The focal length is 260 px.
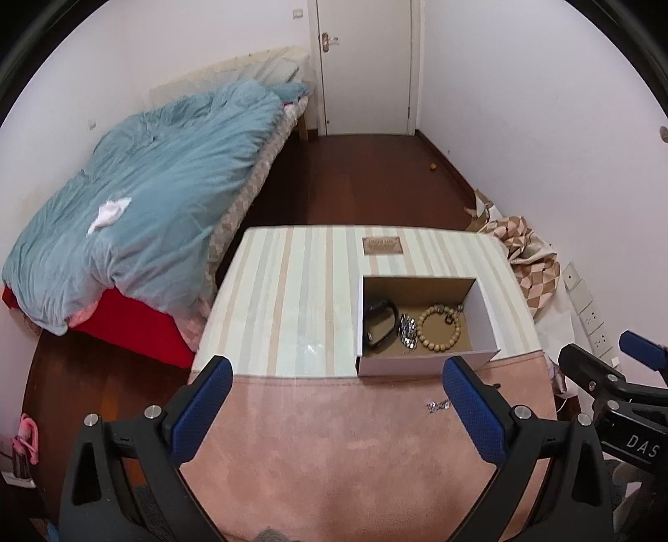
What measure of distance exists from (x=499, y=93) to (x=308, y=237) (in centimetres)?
123.1

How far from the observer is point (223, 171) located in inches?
21.38

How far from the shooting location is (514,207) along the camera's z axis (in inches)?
37.16

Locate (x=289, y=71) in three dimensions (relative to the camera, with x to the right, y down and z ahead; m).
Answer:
(-0.379, -1.714, 1.527)

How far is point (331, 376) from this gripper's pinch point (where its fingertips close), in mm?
222

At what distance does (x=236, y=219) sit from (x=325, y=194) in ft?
2.998

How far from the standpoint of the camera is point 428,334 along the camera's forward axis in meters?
0.362

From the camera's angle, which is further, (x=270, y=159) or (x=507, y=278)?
(x=270, y=159)

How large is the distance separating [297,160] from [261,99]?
2.294 ft

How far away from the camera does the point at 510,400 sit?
0.922 feet

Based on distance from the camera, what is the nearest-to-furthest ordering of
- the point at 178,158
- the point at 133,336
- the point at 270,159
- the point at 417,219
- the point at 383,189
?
1. the point at 133,336
2. the point at 178,158
3. the point at 270,159
4. the point at 417,219
5. the point at 383,189

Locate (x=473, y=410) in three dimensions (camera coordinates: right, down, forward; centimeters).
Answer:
(5.1, 4.7, 7.6)

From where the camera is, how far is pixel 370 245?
49.0 cm

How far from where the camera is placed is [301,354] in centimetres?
35.5

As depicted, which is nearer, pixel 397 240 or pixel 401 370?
pixel 401 370

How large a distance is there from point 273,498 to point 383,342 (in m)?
0.265

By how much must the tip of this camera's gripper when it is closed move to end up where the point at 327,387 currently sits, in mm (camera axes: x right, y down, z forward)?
(-11, 104, 191)

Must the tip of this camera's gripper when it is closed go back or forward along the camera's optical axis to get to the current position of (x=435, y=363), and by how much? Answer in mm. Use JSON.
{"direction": "forward", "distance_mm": 157}

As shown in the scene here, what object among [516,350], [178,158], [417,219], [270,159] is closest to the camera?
[516,350]

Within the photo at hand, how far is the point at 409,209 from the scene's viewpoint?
1324mm

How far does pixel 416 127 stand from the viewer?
6.795 feet

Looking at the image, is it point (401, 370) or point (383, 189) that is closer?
point (401, 370)

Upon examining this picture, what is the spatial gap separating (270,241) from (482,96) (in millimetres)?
1395

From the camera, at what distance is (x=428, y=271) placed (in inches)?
17.45

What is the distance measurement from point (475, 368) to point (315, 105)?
7.860 feet

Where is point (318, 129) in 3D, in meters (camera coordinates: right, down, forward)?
(-0.163, -1.465, 2.117)

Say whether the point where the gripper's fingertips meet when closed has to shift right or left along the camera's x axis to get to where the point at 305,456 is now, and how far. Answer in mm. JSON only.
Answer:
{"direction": "left", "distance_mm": 37}
